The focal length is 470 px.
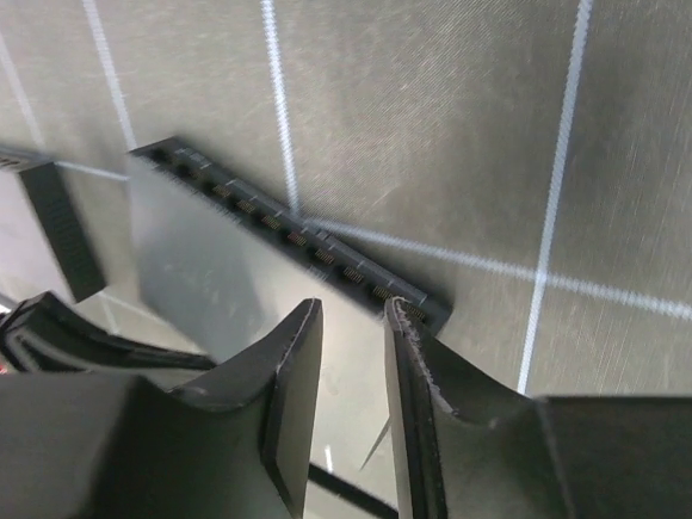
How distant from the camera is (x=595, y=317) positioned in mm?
149

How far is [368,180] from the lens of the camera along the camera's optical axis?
17.5 centimetres

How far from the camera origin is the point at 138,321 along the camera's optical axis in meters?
0.35

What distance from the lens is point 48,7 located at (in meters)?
0.23

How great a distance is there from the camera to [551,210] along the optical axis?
141mm

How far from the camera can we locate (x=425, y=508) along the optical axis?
0.07 metres

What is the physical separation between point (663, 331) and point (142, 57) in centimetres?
23.4

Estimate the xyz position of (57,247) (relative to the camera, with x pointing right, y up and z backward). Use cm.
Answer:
(-19.6, 0.8, -32.0)

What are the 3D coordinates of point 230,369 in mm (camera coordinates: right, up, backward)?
(-22, -21, -89)

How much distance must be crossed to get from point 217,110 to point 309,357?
133 millimetres

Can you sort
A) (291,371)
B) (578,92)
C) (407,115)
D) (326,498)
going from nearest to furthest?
(291,371) < (578,92) < (407,115) < (326,498)

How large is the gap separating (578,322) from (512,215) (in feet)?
0.14

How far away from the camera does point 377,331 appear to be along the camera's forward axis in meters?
0.17

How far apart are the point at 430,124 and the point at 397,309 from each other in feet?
0.20

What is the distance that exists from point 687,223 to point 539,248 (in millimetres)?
40

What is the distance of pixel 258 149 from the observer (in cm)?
20.0

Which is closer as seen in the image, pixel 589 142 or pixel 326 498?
pixel 589 142

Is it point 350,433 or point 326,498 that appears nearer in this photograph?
point 350,433

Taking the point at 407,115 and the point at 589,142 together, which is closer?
the point at 589,142

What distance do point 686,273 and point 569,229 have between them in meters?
0.03

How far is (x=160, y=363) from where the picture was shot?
0.27 meters

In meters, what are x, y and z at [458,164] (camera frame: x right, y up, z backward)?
(0.037, 0.031, -0.151)

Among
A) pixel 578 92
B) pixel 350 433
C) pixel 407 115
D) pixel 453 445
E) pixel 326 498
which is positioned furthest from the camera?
pixel 326 498
